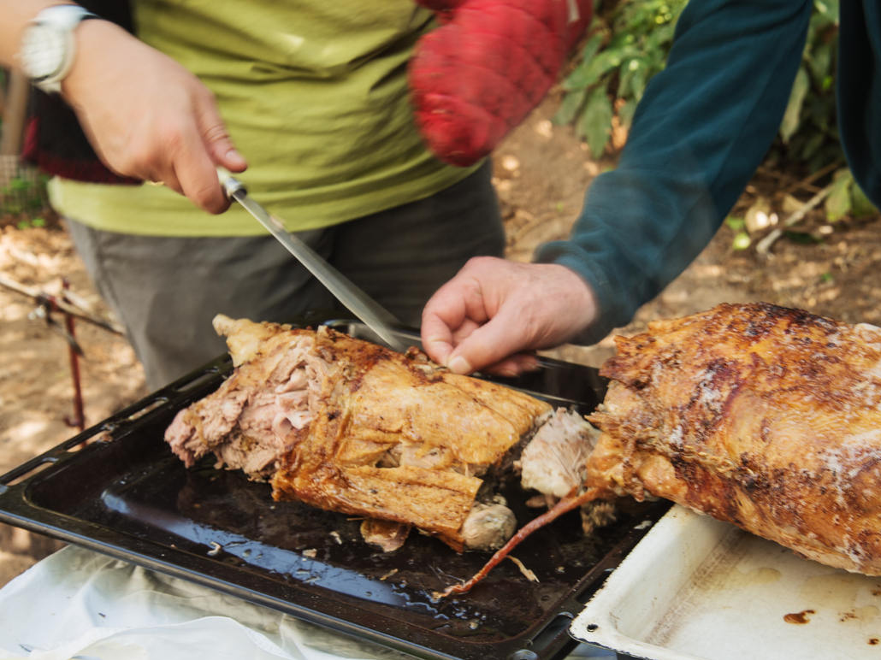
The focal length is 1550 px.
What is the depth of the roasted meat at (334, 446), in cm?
110.8
